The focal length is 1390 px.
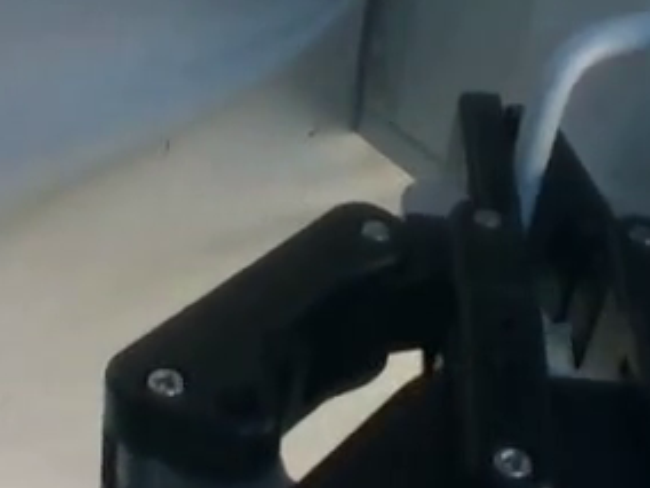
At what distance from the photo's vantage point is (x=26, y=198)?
20.45 inches

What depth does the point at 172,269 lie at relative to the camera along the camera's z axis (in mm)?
590

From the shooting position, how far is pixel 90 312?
0.572 m

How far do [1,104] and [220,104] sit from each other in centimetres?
9.5

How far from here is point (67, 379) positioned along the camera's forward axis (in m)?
0.584

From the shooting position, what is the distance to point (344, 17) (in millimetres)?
572

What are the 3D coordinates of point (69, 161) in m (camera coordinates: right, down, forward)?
(-0.095, -0.030, 0.523)

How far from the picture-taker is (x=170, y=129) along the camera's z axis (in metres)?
0.546

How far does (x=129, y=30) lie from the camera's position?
51.0 cm

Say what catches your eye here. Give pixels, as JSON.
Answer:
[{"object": "thin white bow handle", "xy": [566, 67]}]

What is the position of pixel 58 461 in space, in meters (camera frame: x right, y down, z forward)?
(-0.118, 0.096, 0.607)

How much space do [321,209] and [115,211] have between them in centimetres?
11.3

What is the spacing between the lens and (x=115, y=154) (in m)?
0.535
